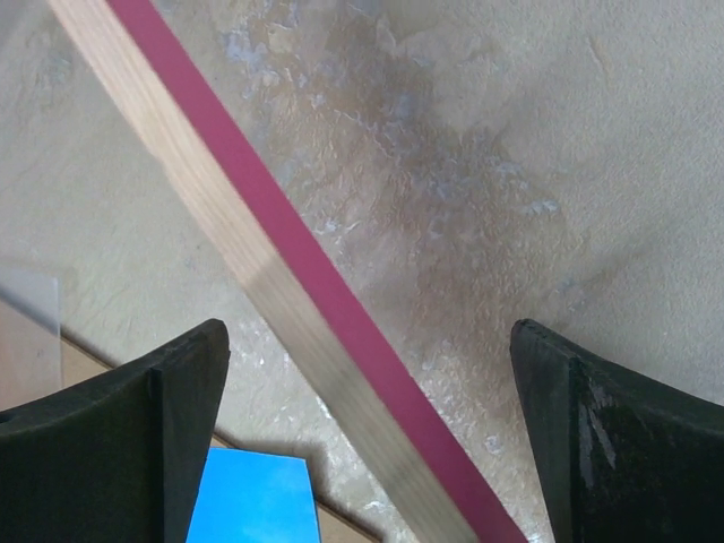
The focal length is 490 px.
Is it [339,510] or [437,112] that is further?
[339,510]

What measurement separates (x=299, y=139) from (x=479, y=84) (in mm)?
68

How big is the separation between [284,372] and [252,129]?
9.6 centimetres

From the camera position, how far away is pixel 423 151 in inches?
6.52

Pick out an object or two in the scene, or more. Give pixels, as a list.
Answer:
- rail [259, 260]

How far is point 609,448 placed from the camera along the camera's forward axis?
0.09 metres

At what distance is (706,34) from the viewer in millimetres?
130

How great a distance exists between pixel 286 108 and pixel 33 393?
203mm

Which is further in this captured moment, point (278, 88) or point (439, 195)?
point (278, 88)

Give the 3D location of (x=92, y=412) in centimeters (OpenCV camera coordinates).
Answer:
(-4.4, 2.3, 8.0)

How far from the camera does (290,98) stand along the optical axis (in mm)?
186

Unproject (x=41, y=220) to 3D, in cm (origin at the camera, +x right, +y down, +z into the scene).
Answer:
(-16.1, -2.6, 25.0)

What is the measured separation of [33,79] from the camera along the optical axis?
24.5 centimetres

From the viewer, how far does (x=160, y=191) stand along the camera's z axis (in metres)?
0.22

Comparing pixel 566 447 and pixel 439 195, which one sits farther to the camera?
pixel 439 195

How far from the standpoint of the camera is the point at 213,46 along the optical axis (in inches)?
7.81

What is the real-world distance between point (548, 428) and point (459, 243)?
6.6 cm

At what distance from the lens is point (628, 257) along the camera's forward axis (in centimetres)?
14.2
